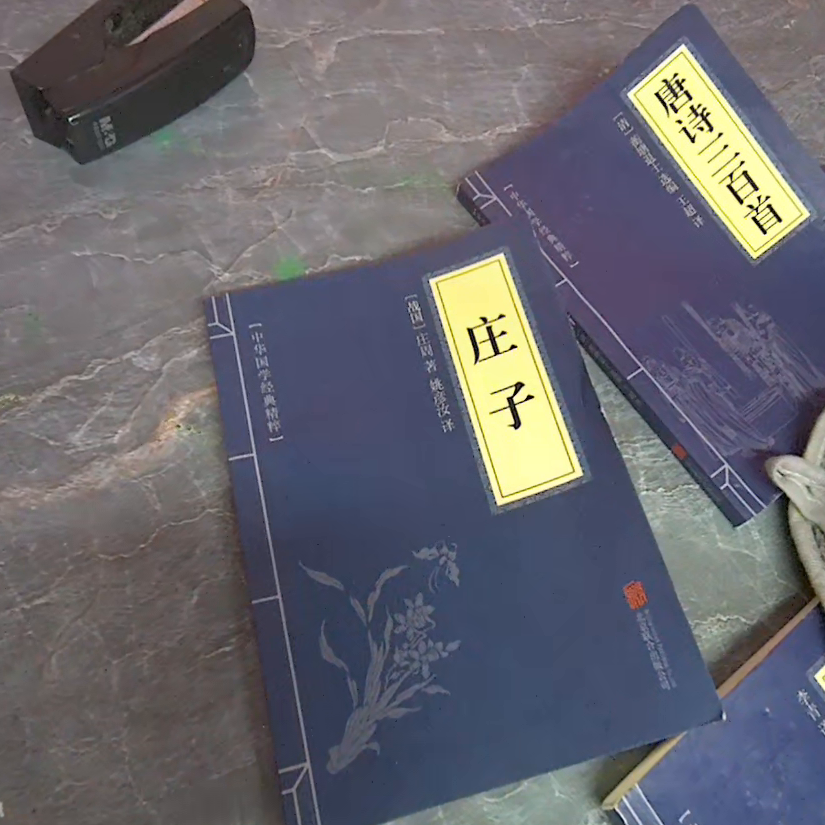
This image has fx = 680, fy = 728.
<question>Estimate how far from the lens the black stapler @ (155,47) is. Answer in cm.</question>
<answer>about 28.4 centimetres</answer>
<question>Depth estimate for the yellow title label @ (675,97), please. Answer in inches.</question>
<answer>about 12.0 inches</answer>
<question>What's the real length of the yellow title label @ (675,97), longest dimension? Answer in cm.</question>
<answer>about 9.2 centimetres</answer>
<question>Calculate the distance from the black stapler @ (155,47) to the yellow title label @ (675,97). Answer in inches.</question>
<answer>about 9.0 inches</answer>
